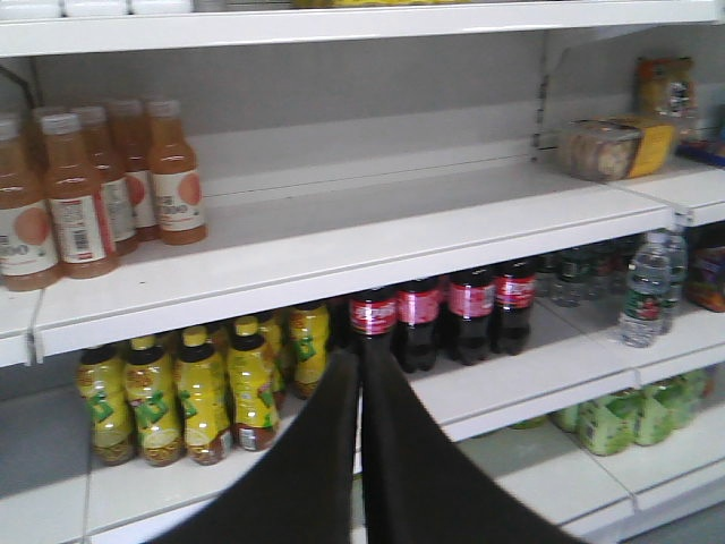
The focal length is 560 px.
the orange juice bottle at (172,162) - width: 5.8 cm.
